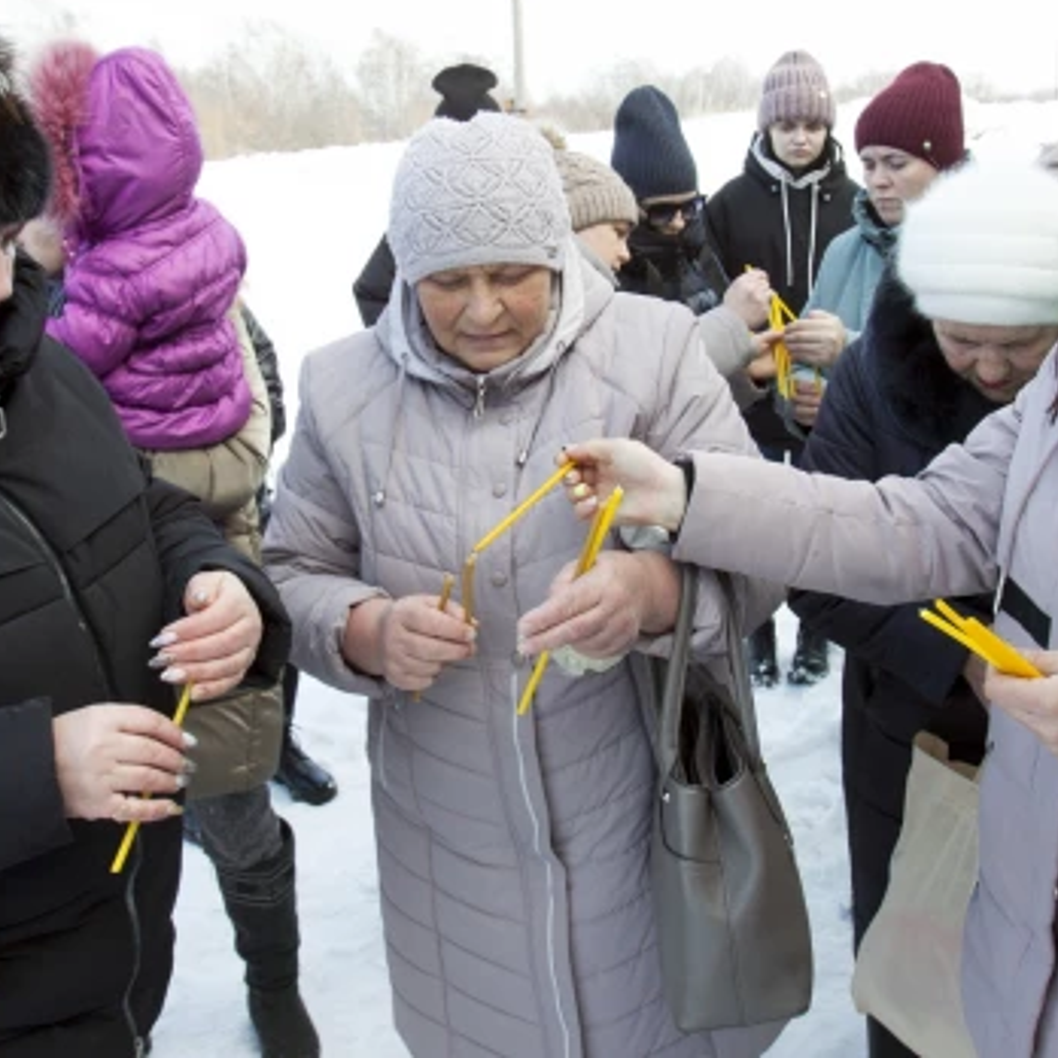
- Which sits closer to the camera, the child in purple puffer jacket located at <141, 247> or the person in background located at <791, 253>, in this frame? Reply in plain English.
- The child in purple puffer jacket is closer.
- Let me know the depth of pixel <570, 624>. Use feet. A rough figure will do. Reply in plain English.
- I'd say 4 feet.
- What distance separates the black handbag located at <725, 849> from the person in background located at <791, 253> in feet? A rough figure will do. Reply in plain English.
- Straight line: 7 feet.
